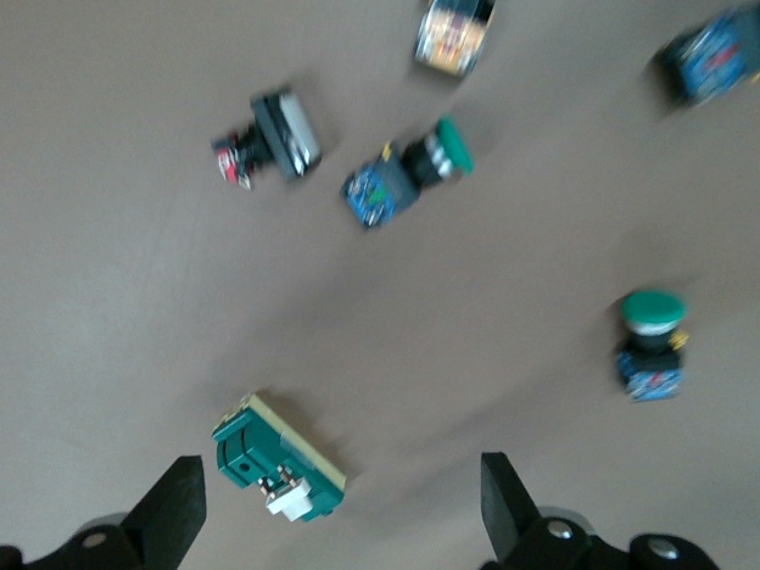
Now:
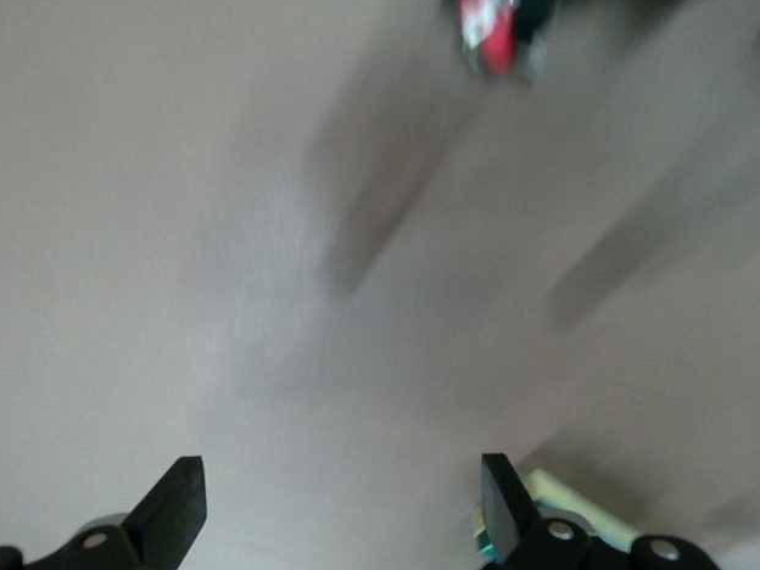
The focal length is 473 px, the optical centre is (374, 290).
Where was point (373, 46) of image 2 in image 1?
[185, 148]
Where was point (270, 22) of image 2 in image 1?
[138, 124]
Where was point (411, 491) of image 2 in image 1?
[184, 400]
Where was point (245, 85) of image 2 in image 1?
[120, 148]
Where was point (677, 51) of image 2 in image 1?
[313, 185]
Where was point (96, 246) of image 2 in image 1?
[10, 208]
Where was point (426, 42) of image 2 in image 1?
[210, 153]
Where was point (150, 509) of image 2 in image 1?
on the gripper
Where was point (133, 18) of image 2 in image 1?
[67, 102]
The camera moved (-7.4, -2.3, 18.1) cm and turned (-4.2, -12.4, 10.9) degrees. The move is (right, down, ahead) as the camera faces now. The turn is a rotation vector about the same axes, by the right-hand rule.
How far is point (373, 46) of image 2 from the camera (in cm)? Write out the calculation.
Same point in image 1: (185, 148)
Lens distortion: small
Without the rotation = (185, 148) rotated by (4.2, 12.4, -10.9) degrees = (268, 148)
Parallax in x = 268 − 373 = -105 px
Pixels from centre = 268 − 374 = -106 px
Depth = (focal length × move right − pixels from centre × move ahead) / parallax = (473 × (-7.4) − (-106) × 18.1) / (-105) = (-3500.2 − (-1918.6)) / (-105) = -1581.6 / (-105) = 15.1 cm
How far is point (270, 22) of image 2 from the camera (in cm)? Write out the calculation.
Same point in image 1: (138, 124)
Lens distortion: small
Without the rotation = (138, 124) rotated by (4.2, 12.4, -10.9) degrees = (223, 136)
Parallax in y = 136 − 22 = 114 px
Pixels from centre = 136 − 290 = -154 px
Depth = (focal length × move down − pixels from centre × move ahead) / parallax = (473 × (-2.3) − (-154) × 18.1) / 114 = (-1087.9 − (-2787.4)) / 114 = 1699.5 / 114 = 14.9 cm
